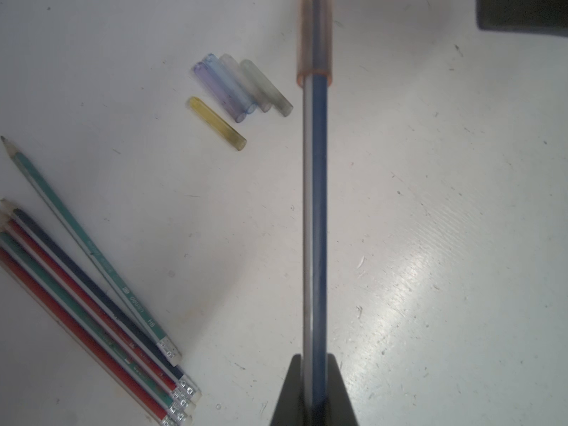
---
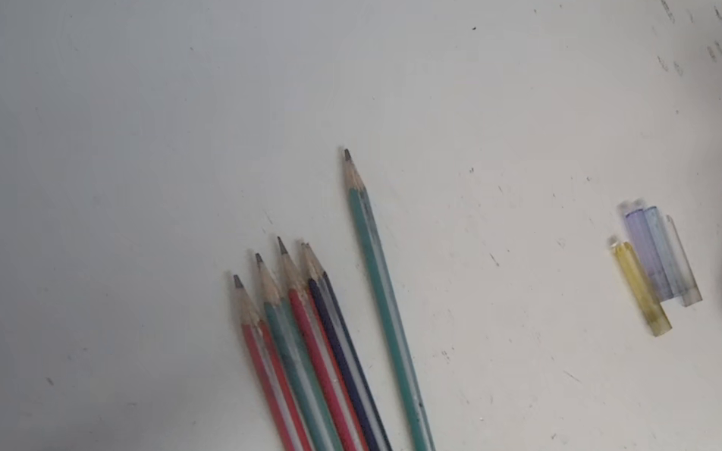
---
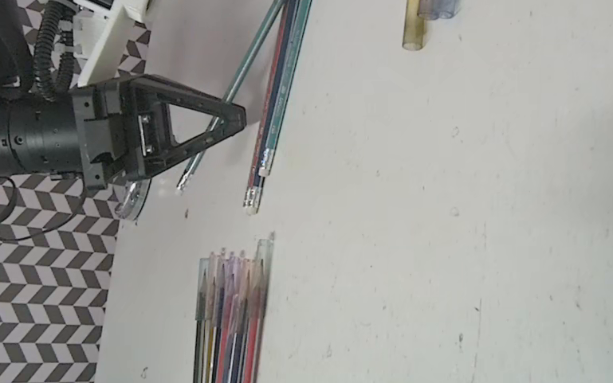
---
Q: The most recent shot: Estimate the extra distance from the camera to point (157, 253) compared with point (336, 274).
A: With point (336, 274) set to zero depth, point (157, 253) sits at 0.277 meters.
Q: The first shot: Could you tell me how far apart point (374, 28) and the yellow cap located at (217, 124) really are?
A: A straight line from point (374, 28) to the yellow cap located at (217, 124) would be 0.157 meters long.
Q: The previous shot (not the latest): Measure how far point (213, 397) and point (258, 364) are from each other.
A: A straight line from point (213, 397) to point (258, 364) would be 0.016 meters long.
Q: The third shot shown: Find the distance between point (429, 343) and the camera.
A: Looking through the camera, point (429, 343) is about 0.216 meters away.
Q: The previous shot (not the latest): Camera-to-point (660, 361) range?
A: Measured from the camera, point (660, 361) is 0.224 meters away.
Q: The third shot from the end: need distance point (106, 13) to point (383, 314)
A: Going straight from point (106, 13) to point (383, 314) covers 0.305 meters.
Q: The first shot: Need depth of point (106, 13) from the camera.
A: The camera sees point (106, 13) at a depth of 0.201 meters.
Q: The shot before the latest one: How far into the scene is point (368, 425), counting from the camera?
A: As far as I can tell, point (368, 425) is 0.187 meters from the camera.
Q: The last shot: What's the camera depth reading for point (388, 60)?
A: Looking through the camera, point (388, 60) is about 0.266 meters away.
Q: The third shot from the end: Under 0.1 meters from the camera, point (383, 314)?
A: no
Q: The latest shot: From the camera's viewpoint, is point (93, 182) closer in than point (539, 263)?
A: no
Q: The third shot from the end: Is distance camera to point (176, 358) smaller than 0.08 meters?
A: no
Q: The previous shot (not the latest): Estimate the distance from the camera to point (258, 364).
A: The distance between the lens and point (258, 364) is 0.191 meters.
